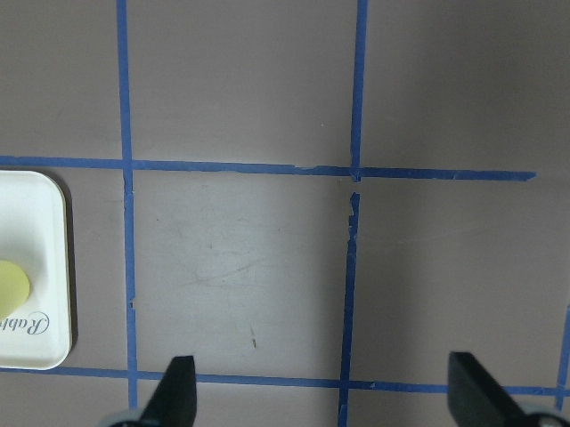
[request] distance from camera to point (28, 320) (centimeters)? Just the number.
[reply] 46.2
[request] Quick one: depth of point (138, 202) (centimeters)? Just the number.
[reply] 44.2
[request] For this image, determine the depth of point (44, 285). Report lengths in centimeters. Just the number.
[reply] 45.6
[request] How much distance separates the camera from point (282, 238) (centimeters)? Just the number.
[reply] 44.4
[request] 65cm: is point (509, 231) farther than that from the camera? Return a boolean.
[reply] false
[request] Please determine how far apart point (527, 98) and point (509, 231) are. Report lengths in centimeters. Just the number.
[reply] 13.7
